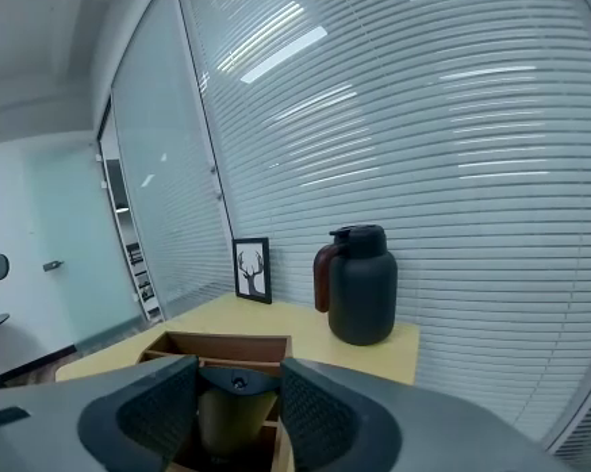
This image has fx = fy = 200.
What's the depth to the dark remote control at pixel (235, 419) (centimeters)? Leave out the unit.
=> 7.8
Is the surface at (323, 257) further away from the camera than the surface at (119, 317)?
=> No
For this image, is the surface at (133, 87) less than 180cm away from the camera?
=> Yes
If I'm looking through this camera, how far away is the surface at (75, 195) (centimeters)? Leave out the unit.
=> 140.2
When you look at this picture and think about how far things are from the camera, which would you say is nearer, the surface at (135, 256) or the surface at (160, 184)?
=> surface at (160, 184)
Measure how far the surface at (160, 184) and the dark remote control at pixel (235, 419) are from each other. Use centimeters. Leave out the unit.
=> 111.5
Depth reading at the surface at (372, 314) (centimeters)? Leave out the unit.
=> 35.9
